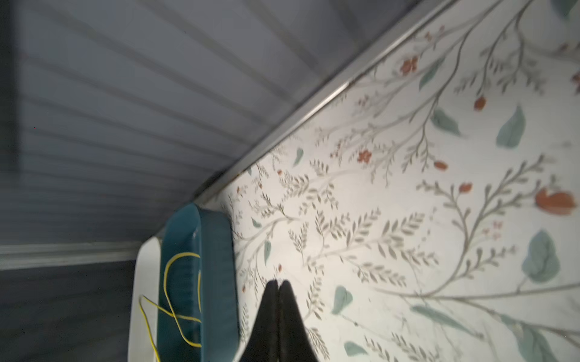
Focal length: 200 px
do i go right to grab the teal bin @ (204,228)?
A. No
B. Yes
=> A. No
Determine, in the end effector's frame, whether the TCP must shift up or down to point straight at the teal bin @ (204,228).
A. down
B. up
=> A. down
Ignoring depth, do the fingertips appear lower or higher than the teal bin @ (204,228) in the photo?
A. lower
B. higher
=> A. lower
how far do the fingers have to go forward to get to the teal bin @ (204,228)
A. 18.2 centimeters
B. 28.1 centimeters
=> A. 18.2 centimeters
